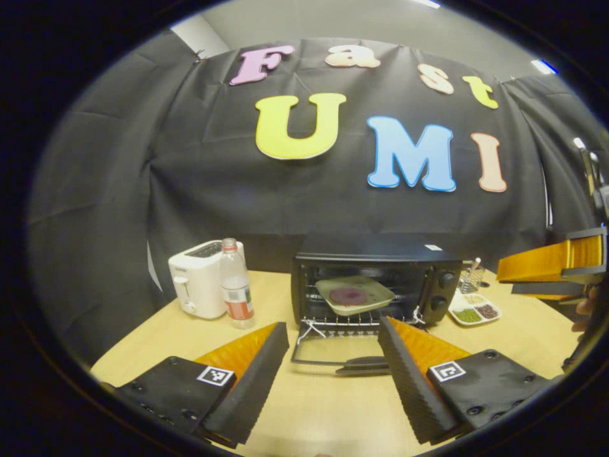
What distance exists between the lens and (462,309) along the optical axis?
36.4cm

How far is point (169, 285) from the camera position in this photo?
0.801 m

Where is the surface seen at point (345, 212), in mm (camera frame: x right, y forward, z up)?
(139, 682, 61)

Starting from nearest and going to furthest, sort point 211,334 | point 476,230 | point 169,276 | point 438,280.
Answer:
point 438,280 < point 211,334 < point 476,230 < point 169,276

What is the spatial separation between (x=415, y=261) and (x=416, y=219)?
0.382 m

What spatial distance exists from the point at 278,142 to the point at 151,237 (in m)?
0.730

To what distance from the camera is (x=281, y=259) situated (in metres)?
0.741

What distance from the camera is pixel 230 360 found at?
0.083 m

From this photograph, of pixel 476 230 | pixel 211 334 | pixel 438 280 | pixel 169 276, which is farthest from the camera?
pixel 169 276

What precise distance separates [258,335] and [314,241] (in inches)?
14.70

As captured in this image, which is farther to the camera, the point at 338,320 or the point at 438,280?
the point at 338,320

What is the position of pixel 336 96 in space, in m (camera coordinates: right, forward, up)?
(0.105, 0.615, 0.572)

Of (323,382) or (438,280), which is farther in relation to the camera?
(438,280)

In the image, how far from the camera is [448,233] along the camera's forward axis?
24.68 inches

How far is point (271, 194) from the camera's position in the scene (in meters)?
0.698

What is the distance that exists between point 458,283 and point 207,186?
96.1cm

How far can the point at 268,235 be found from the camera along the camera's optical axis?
2.387 feet

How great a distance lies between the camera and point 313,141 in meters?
0.646

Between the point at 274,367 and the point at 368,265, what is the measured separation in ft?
0.935

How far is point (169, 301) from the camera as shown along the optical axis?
2.634 ft

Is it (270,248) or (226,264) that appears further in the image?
(270,248)

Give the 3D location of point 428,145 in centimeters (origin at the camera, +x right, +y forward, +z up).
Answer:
(45.3, 59.6, 36.2)

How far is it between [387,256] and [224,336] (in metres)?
0.408
